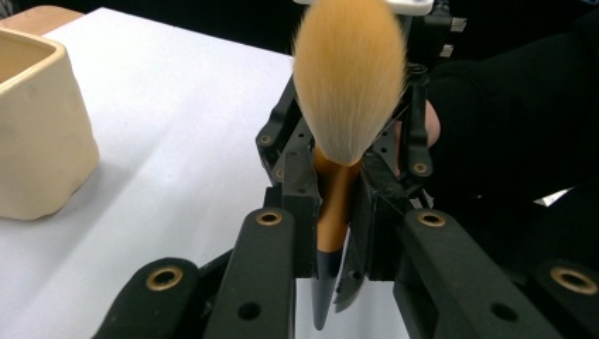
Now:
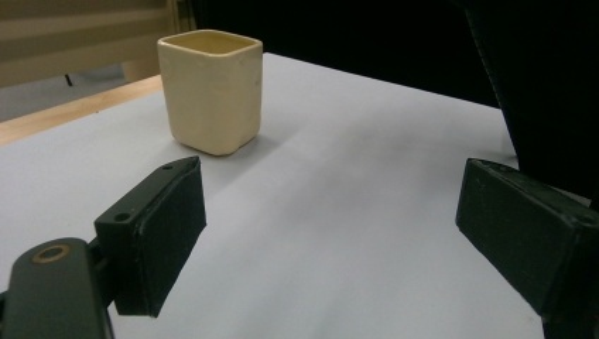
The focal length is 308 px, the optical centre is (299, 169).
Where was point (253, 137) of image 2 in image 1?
[93, 170]
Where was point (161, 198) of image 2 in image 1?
on the gripper
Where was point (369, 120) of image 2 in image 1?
[246, 114]
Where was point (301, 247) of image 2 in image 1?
out of view
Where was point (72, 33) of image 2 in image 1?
out of view
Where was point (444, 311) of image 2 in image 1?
out of view
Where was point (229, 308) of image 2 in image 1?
out of view
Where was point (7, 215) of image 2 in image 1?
out of view
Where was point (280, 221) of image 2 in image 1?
hidden
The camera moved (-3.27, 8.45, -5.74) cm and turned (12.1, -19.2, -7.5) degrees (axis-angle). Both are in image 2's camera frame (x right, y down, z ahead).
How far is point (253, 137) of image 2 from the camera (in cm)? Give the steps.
In image 1: (93, 170)
Lens distortion: small
Corrected for the turn = (93, 170) rotated by (-12.1, 19.2, 7.5) degrees = (215, 214)
Shift in y = 214 − 137 = 77 px
Pixels from centre = 214 − 169 = 45 px
Depth = (focal length × move down − pixels from centre × move ahead) ÷ shift = (308 × 8.45 − 45 × (-5.74)) ÷ 77 = (2602.6 − (-258.3)) ÷ 77 = 2860.9 ÷ 77 = 37.2 cm
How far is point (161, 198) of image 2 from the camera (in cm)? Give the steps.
In image 1: it moves with the camera, so can't triangulate
Estimated depth ≈ 6.9 cm
